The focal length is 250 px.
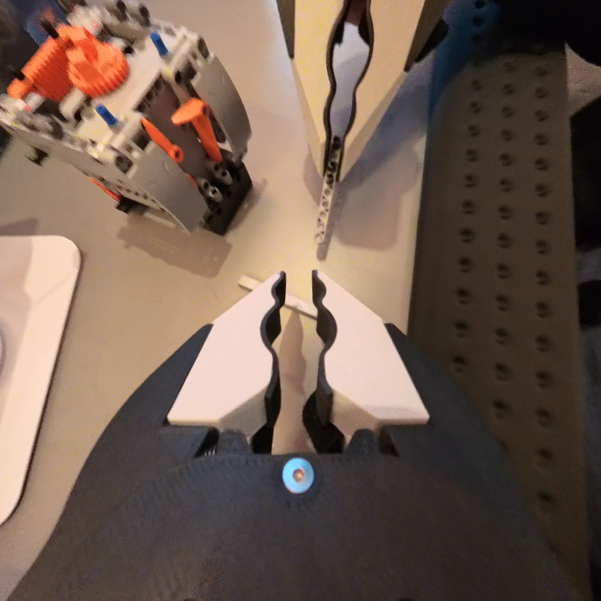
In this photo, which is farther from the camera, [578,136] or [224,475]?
[578,136]

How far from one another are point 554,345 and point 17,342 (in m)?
0.39

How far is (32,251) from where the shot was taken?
0.739ft

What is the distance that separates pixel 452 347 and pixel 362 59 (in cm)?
27.8

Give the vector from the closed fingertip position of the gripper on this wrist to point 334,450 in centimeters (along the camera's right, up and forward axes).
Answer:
(2.2, -11.5, 1.6)

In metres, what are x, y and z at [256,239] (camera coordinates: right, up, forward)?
(-0.037, 0.051, 0.211)

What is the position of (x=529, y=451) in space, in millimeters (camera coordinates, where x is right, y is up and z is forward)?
(128, -84, 140)

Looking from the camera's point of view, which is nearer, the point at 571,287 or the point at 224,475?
the point at 224,475

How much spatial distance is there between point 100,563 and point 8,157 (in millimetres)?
395

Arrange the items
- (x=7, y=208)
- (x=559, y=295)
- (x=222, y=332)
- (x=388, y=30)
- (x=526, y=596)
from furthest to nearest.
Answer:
(x=7, y=208), (x=559, y=295), (x=388, y=30), (x=222, y=332), (x=526, y=596)

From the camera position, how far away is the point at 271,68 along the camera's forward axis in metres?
0.25

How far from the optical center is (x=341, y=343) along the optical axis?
0.280ft

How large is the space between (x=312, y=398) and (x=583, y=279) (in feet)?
0.71

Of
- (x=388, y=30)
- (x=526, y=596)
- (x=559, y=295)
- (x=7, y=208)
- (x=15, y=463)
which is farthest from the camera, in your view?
(x=7, y=208)

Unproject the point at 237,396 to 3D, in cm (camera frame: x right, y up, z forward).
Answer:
(-1.7, -2.6, 6.8)

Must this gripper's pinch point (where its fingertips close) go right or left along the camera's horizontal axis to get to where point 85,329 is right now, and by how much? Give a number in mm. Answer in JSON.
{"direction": "left", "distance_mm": 176}

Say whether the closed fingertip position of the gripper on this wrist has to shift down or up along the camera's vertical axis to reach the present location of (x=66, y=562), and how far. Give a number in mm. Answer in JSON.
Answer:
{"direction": "down", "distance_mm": 59}

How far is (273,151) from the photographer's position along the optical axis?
0.753 feet

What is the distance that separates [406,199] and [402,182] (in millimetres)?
17

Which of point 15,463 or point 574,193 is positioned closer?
point 15,463

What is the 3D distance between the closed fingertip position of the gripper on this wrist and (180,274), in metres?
0.12

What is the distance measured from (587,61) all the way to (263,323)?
0.35 metres

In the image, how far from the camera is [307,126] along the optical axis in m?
0.16

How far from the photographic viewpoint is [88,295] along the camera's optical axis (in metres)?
0.21

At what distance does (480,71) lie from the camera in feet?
0.66

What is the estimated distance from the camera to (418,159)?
0.21m

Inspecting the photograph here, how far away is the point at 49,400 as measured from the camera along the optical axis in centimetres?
19.5
